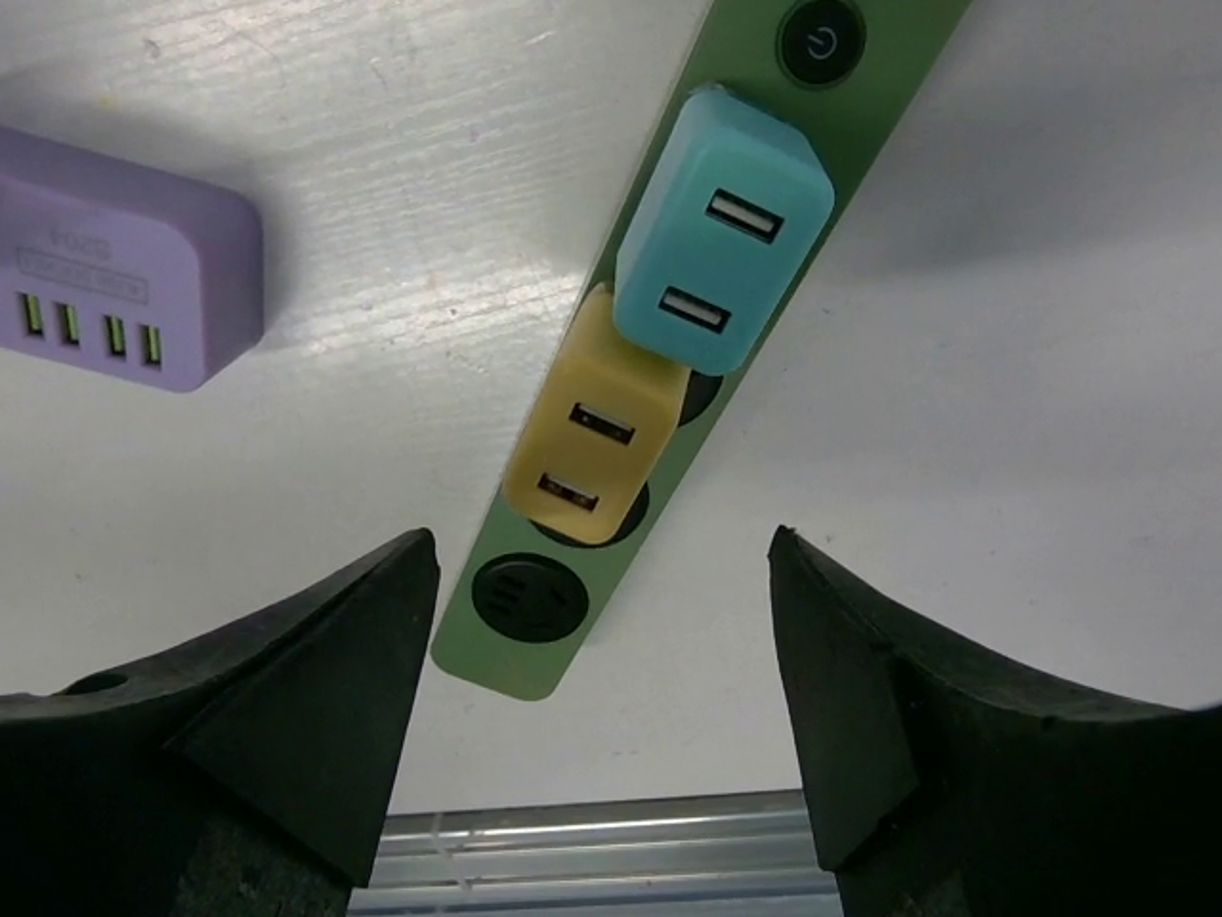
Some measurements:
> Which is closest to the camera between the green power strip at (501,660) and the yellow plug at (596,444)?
the yellow plug
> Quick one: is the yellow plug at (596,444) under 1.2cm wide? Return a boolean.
false
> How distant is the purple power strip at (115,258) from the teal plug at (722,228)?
15.5cm
